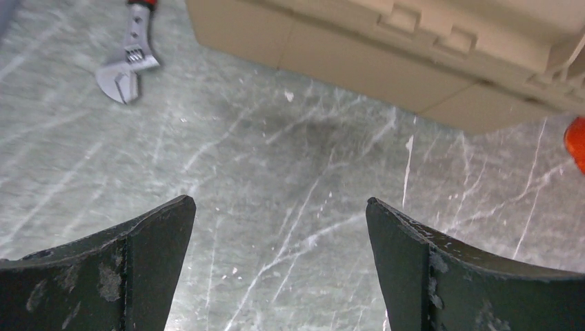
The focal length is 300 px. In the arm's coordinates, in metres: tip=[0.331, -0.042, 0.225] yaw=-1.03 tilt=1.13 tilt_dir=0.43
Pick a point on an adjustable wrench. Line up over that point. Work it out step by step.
Adjustable wrench: pixel (127, 58)
Where the gripper would land: (244, 222)
Gap right in the image ≈ -0.144 m
Gap up in the image ≈ 0.178 m
Image right, in the arm's axes = (cos(yaw), sin(yaw)) = (cos(-1.03), sin(-1.03)) = (0.515, -0.857)
Image up, in the arm's axes = (-sin(yaw), cos(yaw)) = (0.857, 0.515)
Move = gap right × image right + gap up × image up = -0.144 × (0.515, -0.857) + 0.178 × (0.857, 0.515) = (0.078, 0.215) m
New position = tip + move = (0.331, -0.042) + (0.078, 0.215) = (0.409, 0.173) m
Distance to move = √(0.078² + 0.215²) = 0.229 m
Lined up already (within 0.02 m)? 0.229 ≥ 0.02, so no
